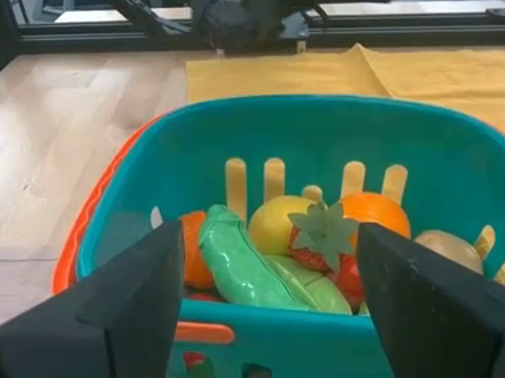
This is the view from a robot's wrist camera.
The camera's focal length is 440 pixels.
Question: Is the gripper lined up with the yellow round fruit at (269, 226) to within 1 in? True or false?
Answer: false

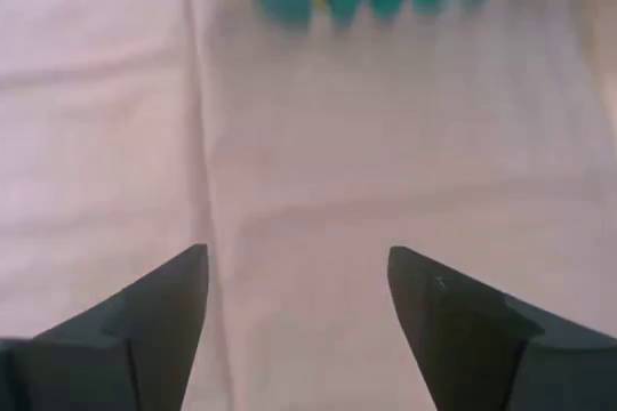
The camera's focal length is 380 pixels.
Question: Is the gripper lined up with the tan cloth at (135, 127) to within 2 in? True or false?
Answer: false

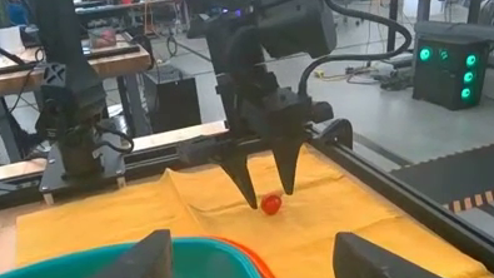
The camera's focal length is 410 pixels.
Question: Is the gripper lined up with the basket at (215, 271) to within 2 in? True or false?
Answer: false

